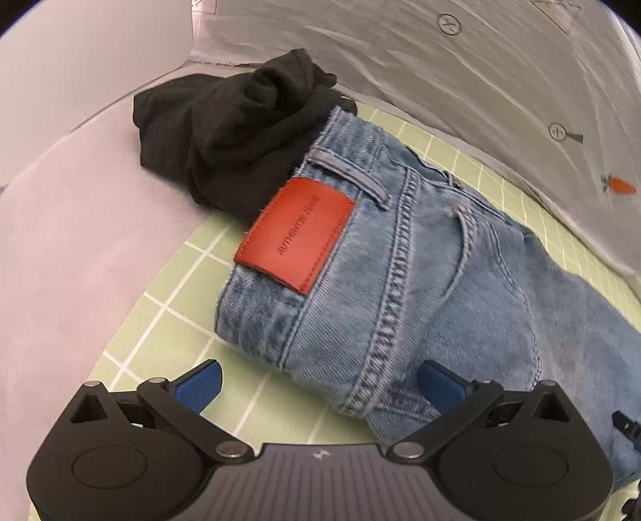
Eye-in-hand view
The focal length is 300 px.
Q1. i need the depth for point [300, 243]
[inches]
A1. 5.2 inches.

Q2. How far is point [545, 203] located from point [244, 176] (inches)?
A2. 16.2 inches.

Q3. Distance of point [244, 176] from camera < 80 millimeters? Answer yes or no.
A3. No.

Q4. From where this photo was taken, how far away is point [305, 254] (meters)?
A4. 0.131 meters.

